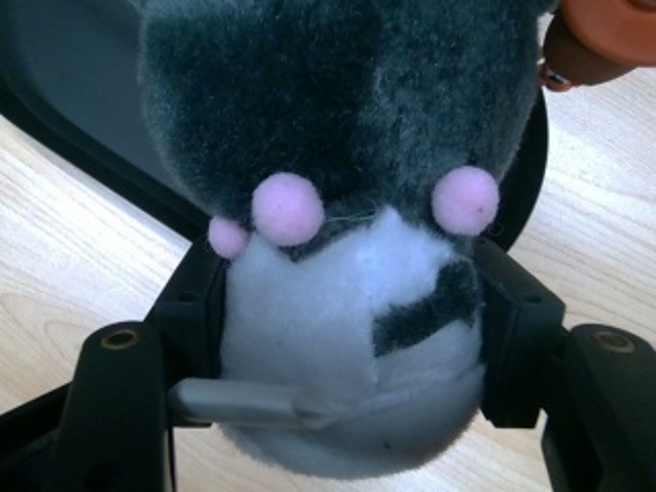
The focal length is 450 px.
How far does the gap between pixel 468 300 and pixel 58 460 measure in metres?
0.06

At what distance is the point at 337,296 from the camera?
0.07 m

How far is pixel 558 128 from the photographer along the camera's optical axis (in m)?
0.22

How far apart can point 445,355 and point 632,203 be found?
0.656 ft

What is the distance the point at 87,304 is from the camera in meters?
0.23

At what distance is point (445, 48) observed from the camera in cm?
6.4

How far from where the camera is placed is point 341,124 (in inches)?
2.57

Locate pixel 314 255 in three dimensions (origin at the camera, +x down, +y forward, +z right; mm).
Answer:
(1, 70, -2)

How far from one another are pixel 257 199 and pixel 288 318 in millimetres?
19

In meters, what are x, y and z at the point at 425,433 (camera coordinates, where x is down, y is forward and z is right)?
(0.031, 0.074, 0.016)

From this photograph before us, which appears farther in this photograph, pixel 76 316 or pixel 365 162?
pixel 76 316

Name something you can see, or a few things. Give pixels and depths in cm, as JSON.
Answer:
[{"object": "plush toy", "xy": [341, 308], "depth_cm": 6.8}]

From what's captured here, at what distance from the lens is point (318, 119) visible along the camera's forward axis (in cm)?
6.5

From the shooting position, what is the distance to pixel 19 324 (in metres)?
0.23

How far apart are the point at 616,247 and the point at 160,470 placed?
0.788ft

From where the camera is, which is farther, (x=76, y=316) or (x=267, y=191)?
(x=76, y=316)

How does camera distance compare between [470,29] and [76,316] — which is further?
[76,316]

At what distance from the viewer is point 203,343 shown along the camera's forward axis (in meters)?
0.07
